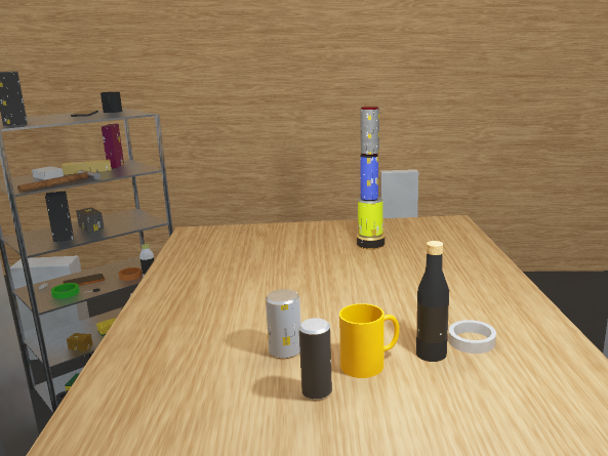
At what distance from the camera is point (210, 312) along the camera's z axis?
1.327 metres

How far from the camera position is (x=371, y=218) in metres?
1.640

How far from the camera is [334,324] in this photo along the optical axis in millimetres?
1236

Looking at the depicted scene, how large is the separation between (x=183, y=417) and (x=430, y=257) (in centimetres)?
50.5

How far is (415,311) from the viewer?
1.274 meters

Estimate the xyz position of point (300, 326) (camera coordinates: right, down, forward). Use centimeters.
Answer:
(-0.4, 16.5, 95.5)

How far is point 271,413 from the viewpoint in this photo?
3.128 ft

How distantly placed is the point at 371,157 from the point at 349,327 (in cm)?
70.0

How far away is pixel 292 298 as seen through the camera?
1087 millimetres

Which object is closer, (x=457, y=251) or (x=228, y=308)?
(x=228, y=308)

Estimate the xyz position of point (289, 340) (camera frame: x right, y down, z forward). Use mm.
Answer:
(-27, 217, 1099)

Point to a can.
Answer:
(370, 217)

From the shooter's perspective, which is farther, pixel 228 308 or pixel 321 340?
pixel 228 308

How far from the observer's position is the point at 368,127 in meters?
1.563

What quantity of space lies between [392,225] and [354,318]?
830 millimetres

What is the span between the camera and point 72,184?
2219 mm

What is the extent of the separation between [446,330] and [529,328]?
23.5 cm

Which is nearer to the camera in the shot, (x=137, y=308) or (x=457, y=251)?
(x=137, y=308)
